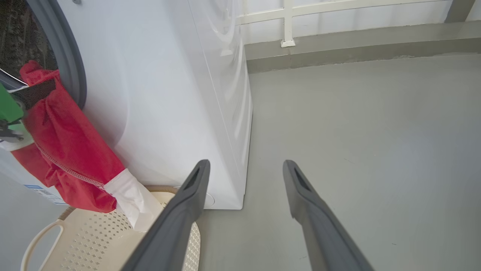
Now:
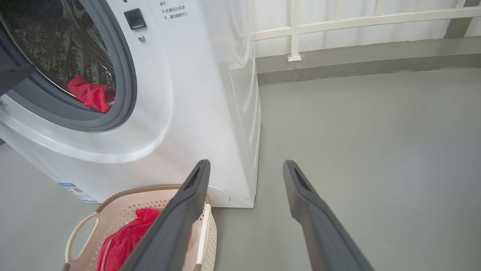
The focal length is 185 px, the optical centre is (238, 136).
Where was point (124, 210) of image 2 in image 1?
[94, 216]
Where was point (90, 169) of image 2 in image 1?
hidden
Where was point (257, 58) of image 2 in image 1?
[247, 45]
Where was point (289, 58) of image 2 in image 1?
[282, 44]
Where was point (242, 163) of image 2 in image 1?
[225, 161]
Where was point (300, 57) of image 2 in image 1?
[294, 42]
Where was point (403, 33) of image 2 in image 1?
[403, 17]
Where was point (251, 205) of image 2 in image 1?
[239, 206]
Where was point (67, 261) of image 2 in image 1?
out of view
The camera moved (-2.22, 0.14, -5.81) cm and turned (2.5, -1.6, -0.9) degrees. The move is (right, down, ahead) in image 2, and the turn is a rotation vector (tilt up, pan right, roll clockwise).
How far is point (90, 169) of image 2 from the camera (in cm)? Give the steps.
Match in image 1: hidden, so can't triangulate
Depth by eye ≈ 43.2 cm
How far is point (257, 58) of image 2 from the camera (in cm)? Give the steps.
Match in image 1: (247, 45)
Lens distortion: small
Corrected for the turn = (247, 45) rotated by (-2.5, 1.6, 0.9) degrees = (253, 55)
Parallax in x = 253 − 257 = -4 px, too small to triangulate
Depth by eye ≈ 102.0 cm
